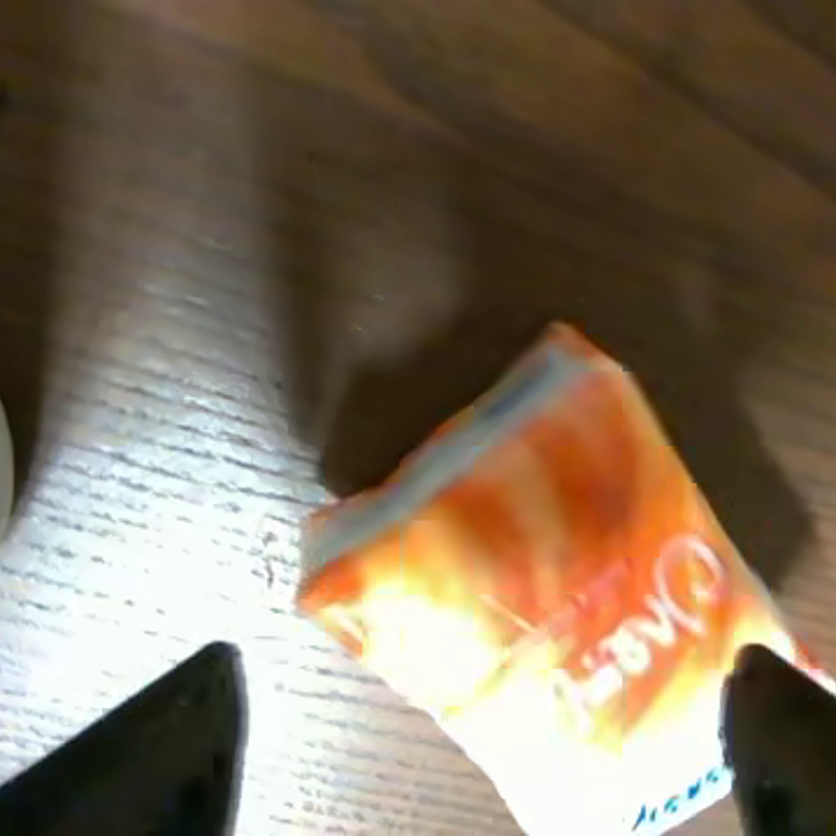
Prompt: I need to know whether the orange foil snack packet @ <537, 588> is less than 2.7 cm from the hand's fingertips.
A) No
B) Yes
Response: B)

